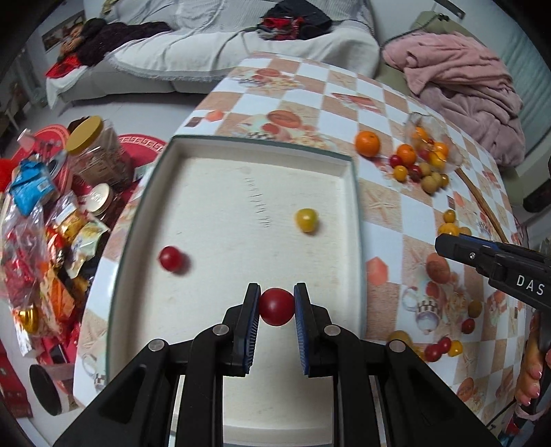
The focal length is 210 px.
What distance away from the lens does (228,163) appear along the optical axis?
0.773 ft

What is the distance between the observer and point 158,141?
0.490 metres

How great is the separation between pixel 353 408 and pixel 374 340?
0.557 feet

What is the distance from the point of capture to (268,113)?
0.933 ft

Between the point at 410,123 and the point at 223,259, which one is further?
the point at 410,123

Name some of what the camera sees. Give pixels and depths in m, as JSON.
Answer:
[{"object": "tray", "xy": [354, 206], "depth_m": 0.205}]

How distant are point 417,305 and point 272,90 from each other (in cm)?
39.5

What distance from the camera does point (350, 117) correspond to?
0.306 meters

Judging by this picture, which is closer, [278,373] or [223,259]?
[278,373]

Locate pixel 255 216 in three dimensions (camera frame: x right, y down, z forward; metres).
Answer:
(-0.022, -0.019, 0.211)

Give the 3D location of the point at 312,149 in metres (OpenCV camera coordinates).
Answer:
(0.039, -0.094, 0.217)

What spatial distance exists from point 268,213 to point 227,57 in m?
0.892

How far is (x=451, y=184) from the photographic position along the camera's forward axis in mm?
284

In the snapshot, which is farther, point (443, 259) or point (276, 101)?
point (276, 101)

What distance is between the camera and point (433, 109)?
1.596ft

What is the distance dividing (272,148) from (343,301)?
176mm

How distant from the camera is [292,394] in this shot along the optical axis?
0.150 meters

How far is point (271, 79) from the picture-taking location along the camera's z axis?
0.335 metres
